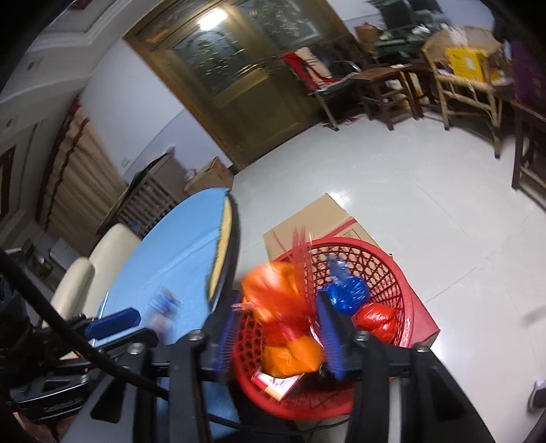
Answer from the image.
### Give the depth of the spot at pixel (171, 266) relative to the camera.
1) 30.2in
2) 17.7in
2

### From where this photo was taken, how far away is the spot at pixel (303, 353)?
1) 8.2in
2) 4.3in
2

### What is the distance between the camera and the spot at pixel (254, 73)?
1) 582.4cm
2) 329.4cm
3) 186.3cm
3

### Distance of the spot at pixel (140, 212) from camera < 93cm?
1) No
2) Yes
1

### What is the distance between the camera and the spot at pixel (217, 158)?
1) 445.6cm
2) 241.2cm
2

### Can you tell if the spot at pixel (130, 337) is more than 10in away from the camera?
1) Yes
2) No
2

